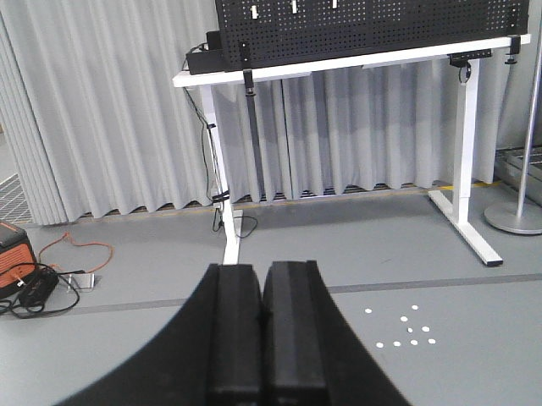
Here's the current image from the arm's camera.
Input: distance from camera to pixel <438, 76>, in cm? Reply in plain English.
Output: The camera is separated from pixel <438, 76> by 205.0cm.
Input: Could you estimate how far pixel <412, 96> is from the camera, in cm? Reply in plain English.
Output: Pixel <412, 96> has a depth from the camera of 210.4cm.
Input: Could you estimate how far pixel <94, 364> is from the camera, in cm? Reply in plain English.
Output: From where the picture was taken, pixel <94, 364> is about 137.8cm away.
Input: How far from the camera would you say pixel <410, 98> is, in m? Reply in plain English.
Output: The depth of pixel <410, 98> is 2.110m.
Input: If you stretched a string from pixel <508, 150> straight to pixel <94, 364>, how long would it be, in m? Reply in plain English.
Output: The straight-line distance between pixel <508, 150> and pixel <94, 364> is 2.261m.
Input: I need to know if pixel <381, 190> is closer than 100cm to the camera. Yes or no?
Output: no
